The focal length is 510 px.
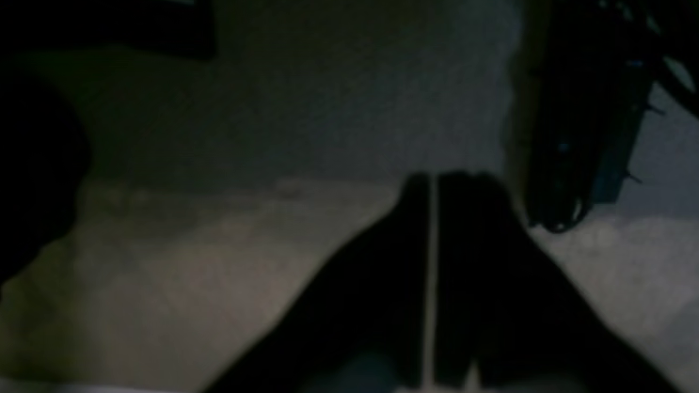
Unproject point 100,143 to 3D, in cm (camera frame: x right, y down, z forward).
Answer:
(-32.9, -6.8, 77.7)

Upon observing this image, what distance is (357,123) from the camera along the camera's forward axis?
0.669 metres

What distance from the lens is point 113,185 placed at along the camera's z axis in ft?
2.674

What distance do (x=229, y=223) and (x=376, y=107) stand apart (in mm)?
307

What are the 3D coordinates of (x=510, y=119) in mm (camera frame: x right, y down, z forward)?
(199, -95, 616)

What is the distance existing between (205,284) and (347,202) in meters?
0.319

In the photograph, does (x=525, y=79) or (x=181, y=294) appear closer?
(x=525, y=79)

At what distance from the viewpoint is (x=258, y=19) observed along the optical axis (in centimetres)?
62.4

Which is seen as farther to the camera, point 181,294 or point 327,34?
point 181,294

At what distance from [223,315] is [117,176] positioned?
29.5cm

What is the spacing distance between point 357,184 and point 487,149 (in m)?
0.187

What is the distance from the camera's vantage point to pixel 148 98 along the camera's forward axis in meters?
0.718

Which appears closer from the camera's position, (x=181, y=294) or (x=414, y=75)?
(x=414, y=75)

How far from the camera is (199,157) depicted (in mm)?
753

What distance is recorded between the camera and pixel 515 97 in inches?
23.64

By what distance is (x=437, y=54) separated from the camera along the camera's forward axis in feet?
1.954

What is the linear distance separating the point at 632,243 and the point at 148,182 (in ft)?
2.270

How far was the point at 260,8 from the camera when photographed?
24.33 inches

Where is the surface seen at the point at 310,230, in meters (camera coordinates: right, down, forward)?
(-0.053, 0.053, 0.787)

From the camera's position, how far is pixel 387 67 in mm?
619

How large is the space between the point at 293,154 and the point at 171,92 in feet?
0.531
